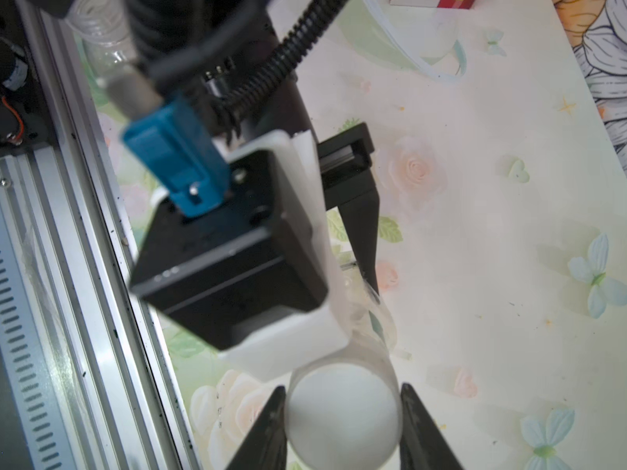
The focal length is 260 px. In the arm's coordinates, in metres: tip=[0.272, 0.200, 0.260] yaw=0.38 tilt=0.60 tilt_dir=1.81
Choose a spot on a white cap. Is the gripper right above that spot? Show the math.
White cap: pixel (339, 415)
Spot straight below the gripper: (344, 395)
Error right in the picture ≈ -0.003 m
Error up in the picture ≈ 0.000 m
Picture right, in the arm's axes = (cos(yaw), sin(yaw)) = (cos(0.38), sin(0.38)) = (0.929, 0.371)
Picture up, in the arm's axes = (-sin(yaw), cos(yaw)) = (-0.371, 0.929)
Move = error right × picture right + error up × picture up = -0.003 × (0.929, 0.371) + 0.000 × (-0.371, 0.929) = (-0.003, -0.001) m
Target = tip + move = (0.272, 0.200) + (-0.003, -0.001) = (0.269, 0.199) m
Length of the move = √((-0.003)² + (-0.001)²) = 0.003 m
Lined up (within 0.02 m)? 0.003 < 0.02, so yes
